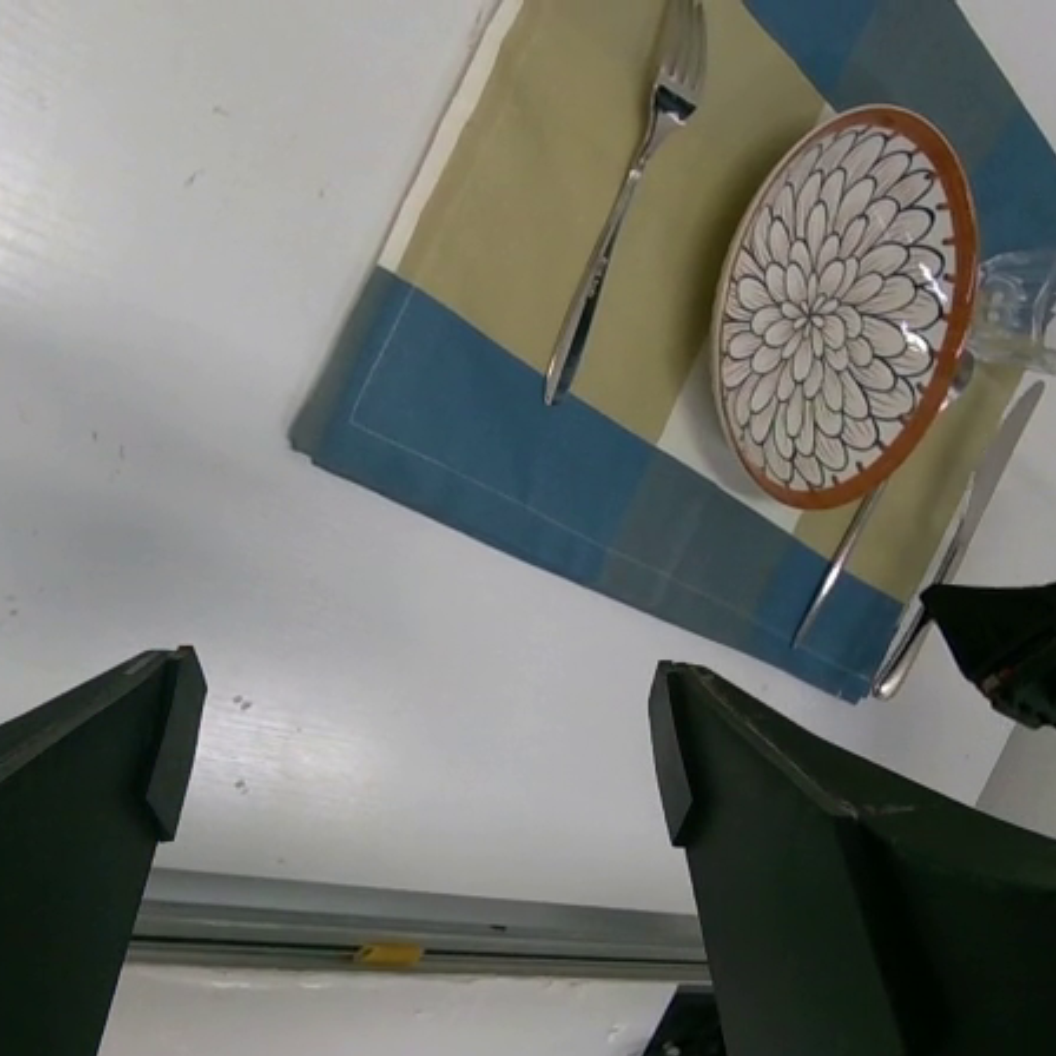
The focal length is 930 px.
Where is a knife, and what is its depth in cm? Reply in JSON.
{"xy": [988, 472], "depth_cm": 64.9}
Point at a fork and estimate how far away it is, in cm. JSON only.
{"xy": [680, 81], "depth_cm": 41.6}
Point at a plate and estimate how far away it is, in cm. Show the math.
Pixel: (847, 288)
Edges: (794, 506), (894, 106)
Apparent span = √((894 − 794)² + (506 − 106)²) = 412 px
Actual span ≈ 20.5 cm
Distance from the camera = focal length × actual span ÷ apparent span = 930 × 20.5 ÷ 412 = 46.3 cm
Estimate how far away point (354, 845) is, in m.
0.463
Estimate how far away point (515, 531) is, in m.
0.451
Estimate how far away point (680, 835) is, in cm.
14.1
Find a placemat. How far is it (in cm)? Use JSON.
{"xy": [611, 489], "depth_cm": 47.5}
